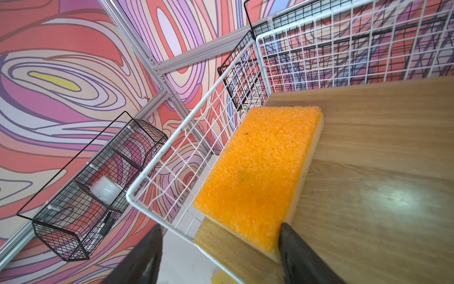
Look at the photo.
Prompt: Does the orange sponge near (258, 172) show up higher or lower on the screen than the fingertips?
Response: higher

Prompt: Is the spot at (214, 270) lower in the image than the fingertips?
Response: yes

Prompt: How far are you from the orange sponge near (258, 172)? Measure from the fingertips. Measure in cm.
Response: 4.7 centimeters

